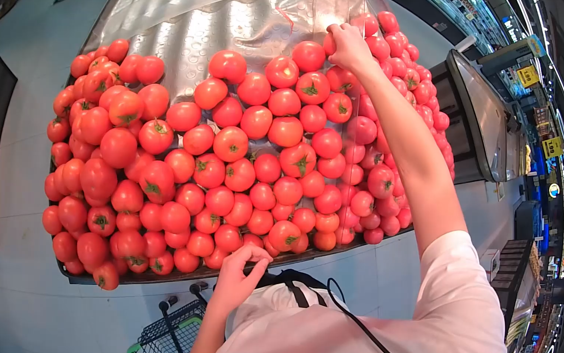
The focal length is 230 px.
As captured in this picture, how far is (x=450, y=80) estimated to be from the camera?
1689 mm

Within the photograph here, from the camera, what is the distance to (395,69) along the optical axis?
55.7 cm

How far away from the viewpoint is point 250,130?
47.3 centimetres

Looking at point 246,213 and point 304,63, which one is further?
point 246,213

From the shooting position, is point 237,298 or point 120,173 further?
point 120,173

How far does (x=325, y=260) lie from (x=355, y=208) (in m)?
1.075

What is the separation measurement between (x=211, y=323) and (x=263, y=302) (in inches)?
6.83

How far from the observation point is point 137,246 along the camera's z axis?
0.388 metres

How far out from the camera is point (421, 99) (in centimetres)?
62.2

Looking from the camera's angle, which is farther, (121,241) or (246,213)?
(246,213)

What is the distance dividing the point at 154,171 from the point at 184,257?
0.236 metres

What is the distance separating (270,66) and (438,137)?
641 mm

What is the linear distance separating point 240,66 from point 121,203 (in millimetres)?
362

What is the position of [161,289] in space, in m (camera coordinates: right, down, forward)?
(-0.766, 0.691, 1.160)

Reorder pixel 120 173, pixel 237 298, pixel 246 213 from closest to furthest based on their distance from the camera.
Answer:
pixel 237 298 < pixel 120 173 < pixel 246 213

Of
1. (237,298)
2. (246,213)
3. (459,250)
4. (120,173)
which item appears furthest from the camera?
(246,213)

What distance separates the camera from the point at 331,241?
62.6cm

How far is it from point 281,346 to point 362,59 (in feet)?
1.645

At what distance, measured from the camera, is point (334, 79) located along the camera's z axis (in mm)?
478

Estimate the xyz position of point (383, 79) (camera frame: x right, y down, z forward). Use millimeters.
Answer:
(179, -175, 351)

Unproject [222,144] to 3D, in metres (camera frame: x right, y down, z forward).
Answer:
(-0.120, -0.065, 0.443)

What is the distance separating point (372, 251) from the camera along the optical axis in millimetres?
1687

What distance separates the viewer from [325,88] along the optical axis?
0.478 meters
